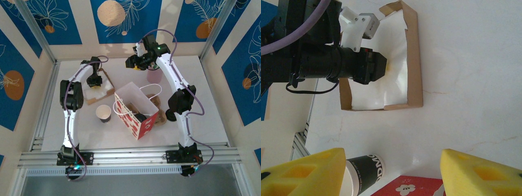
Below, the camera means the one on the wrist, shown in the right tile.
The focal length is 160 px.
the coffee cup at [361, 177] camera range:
32.2 cm
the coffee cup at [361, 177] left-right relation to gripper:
left
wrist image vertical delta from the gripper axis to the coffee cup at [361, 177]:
21.7 cm down
